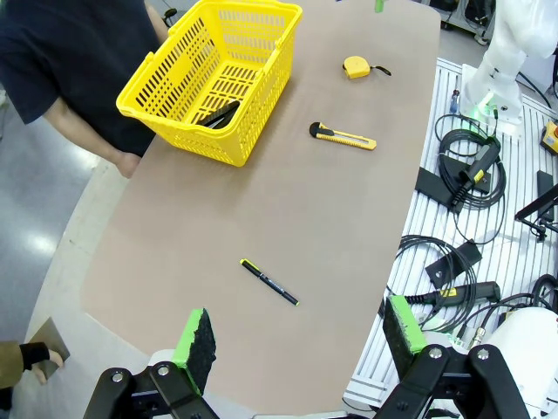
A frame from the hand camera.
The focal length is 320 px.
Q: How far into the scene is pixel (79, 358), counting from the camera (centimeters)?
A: 139 cm
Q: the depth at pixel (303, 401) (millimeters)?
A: 493 mm
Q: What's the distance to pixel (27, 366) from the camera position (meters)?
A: 1.20 m
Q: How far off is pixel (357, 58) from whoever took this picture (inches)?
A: 27 in
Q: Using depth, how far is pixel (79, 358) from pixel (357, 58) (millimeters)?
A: 1904 mm
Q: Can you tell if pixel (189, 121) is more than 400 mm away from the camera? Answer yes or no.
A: Yes
